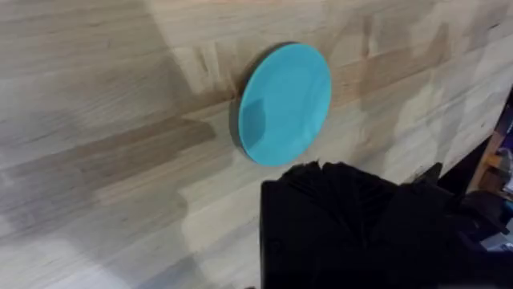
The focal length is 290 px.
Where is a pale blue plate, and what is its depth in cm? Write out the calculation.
Location: (287, 92)
Edge pixels: (261, 164), (308, 45)
Span in the image = √((308 - 261)² + (164 - 45)²) = 128 px
True span ≈ 11.4 cm
Distance = focal length × true span / span in the image = 290 × 11.4 / 128 = 25.8 cm
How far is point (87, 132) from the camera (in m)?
0.179
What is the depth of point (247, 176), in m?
0.283
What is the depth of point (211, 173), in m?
0.253
